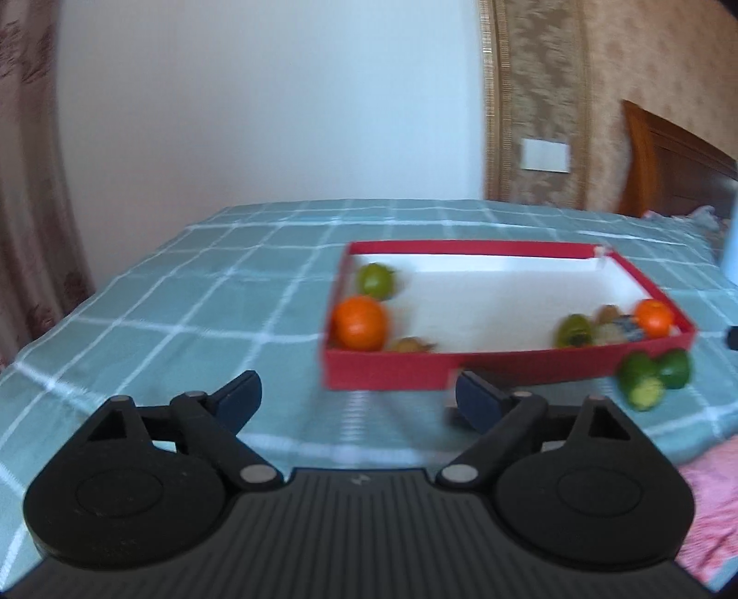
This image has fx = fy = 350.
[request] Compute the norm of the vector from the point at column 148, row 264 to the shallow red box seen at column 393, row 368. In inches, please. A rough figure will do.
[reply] Approx. 16 in.
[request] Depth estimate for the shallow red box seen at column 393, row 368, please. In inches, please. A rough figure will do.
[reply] Approx. 8 in.
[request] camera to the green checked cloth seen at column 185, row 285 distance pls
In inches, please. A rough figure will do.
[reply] Approx. 14 in.
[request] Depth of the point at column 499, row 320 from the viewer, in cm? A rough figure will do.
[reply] Approx. 28 cm.
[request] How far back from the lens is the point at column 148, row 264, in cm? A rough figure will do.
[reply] Approx. 43 cm.
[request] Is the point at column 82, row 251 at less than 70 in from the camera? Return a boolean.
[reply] True
